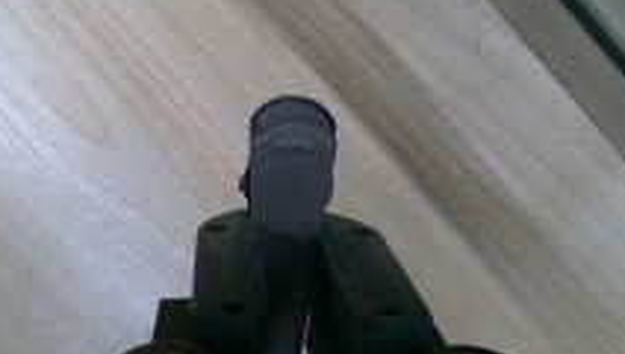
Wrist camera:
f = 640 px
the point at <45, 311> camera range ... 160 millimetres
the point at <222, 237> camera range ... 93 millimetres
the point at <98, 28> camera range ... 156 millimetres
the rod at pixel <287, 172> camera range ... 87 millimetres
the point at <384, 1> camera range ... 161 millimetres
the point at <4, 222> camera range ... 158 millimetres
